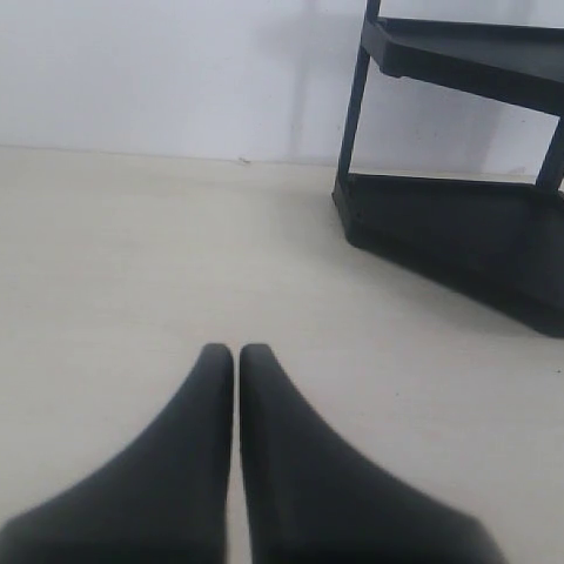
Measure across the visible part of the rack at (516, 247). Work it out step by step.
Real span ≈ 24.6 cm
Edges: (475, 24), (475, 299)
Span in the image = 299 - 24 = 275 px
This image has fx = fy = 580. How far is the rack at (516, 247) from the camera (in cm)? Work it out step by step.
Distance = focal length · real span / span in the image = 580 · 24.6 / 275 = 51.9 cm
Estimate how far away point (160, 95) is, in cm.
65.2
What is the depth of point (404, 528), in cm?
5.3
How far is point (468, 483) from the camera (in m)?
0.33
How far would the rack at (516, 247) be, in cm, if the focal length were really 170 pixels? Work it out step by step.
Distance = focal length · real span / span in the image = 170 · 24.6 / 275 = 15.2 cm
